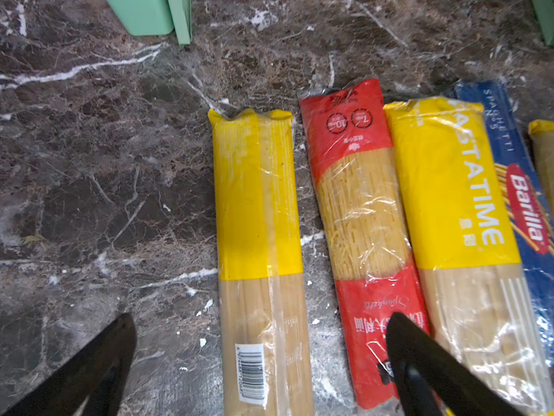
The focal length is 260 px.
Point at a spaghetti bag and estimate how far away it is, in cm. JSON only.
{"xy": [267, 370], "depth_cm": 20.1}
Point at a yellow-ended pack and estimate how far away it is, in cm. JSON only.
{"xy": [460, 226], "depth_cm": 22.1}
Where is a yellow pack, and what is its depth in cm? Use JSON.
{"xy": [437, 126], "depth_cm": 23.7}
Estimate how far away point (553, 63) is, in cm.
34.8
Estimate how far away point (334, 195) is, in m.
0.253
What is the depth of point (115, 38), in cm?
29.0
